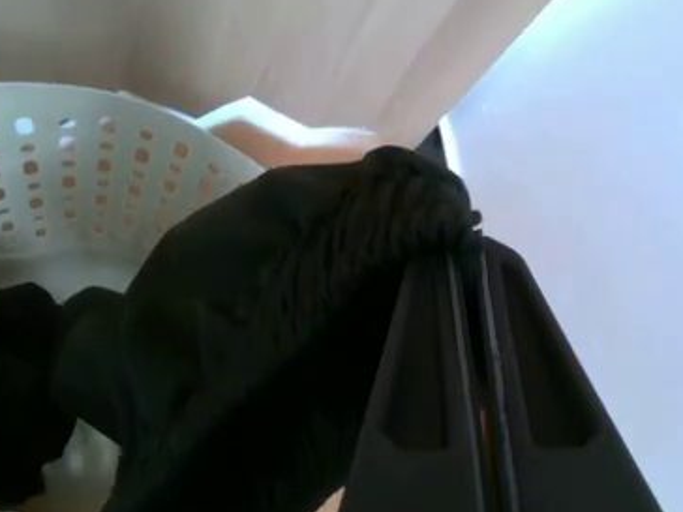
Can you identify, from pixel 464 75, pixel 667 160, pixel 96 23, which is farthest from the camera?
pixel 464 75

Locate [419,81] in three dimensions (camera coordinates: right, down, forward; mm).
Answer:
(123, -267, 936)

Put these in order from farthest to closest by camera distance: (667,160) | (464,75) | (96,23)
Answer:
(464,75) → (96,23) → (667,160)

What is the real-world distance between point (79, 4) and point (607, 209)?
0.642 metres

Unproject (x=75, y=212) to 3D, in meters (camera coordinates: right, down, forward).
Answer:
(-0.296, -0.048, 0.735)

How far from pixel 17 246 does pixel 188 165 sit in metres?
0.228

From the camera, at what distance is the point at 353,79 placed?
0.918m

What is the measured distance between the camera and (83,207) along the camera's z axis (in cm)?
73.0

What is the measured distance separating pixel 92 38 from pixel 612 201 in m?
0.651

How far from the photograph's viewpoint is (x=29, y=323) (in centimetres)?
66.5

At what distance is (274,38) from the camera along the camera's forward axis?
32.38 inches

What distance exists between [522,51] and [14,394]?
729 millimetres

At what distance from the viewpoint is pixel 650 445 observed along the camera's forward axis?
0.631 metres

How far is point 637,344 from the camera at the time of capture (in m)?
0.654

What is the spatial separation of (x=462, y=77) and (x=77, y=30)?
0.513 metres

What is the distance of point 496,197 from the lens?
89.6 cm

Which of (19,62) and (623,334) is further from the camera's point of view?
(19,62)

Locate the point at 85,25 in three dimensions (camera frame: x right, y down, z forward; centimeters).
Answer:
(-29.1, -26.6, 75.5)

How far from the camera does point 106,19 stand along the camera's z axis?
2.482 feet

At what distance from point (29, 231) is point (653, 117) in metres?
0.705

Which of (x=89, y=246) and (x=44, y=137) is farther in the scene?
(x=89, y=246)

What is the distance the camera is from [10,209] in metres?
0.684
